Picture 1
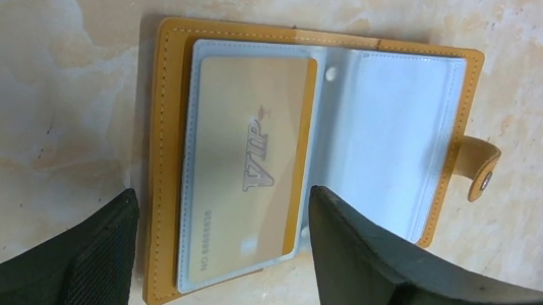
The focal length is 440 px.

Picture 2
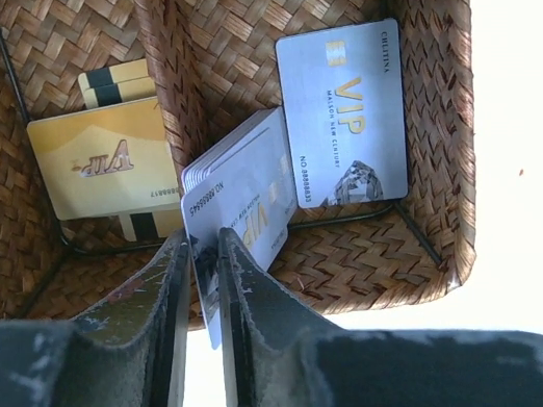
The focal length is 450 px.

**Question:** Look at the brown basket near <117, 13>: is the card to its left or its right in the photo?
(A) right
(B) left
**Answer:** A

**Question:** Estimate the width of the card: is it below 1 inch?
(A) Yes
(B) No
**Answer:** B

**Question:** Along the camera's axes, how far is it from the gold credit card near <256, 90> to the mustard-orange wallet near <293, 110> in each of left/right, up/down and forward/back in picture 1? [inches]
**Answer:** 0.6 inches to the right, 0.3 inches down, 0.5 inches forward

